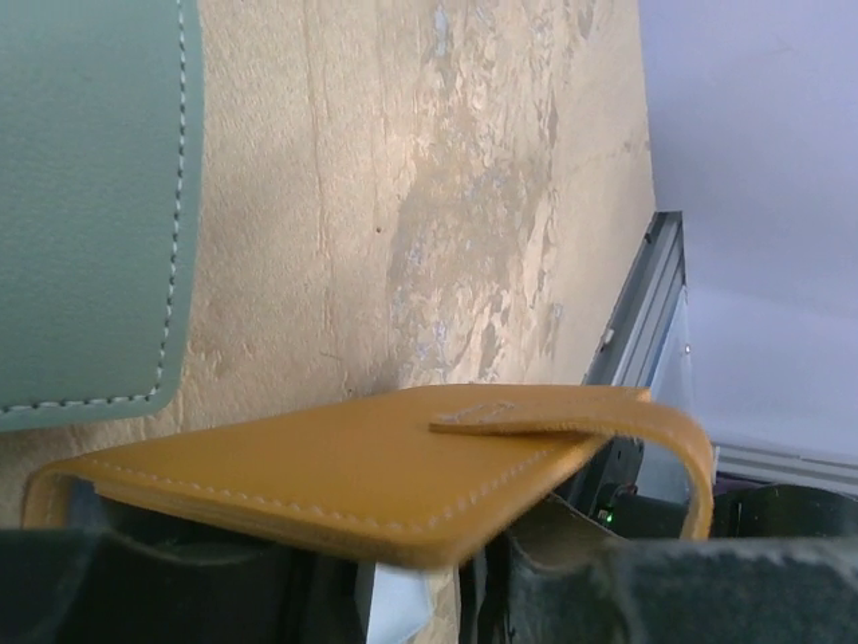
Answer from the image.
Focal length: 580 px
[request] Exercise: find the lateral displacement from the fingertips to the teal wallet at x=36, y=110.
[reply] 0.041 metres left
